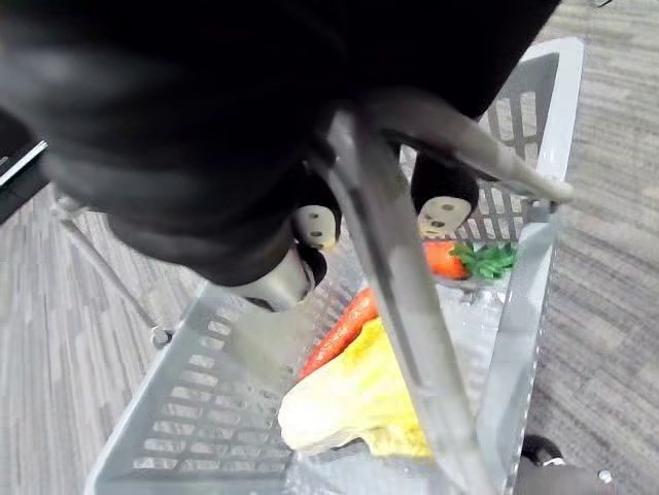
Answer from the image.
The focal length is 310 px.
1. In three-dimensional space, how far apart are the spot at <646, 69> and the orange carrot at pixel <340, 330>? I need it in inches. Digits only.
39.2
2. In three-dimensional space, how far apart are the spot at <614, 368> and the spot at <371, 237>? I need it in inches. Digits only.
24.7
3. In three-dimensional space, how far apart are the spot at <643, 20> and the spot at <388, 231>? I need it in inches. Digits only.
50.8
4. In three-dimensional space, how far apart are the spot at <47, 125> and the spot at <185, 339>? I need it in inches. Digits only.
9.6
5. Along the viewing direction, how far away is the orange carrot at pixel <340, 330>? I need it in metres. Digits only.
0.348
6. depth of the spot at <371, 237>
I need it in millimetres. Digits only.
67
